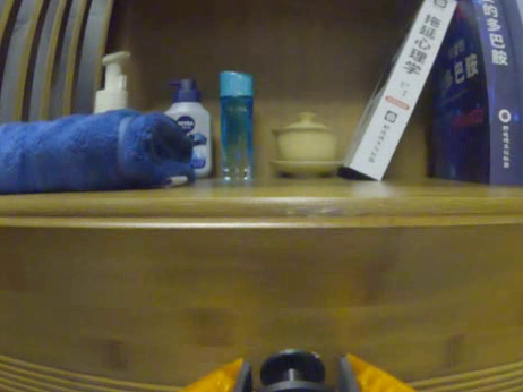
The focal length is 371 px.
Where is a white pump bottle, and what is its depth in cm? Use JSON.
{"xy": [114, 84], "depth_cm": 38.3}
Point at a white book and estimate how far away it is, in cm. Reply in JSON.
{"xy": [399, 84], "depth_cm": 32.3}
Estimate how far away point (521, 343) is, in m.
0.153
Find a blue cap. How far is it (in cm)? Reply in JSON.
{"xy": [186, 90], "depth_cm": 40.4}
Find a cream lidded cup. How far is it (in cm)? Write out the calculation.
Pixel: (305, 139)
Opposite edges: (275, 145), (338, 145)
Span in the image = 338 − 275 = 63 px
Real span ≈ 7.0 cm
Distance from the camera = focal length × real span ÷ span in the image = 371 × 7.0 ÷ 63 = 41.2 cm
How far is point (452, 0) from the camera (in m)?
0.303
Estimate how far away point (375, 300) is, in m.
0.143
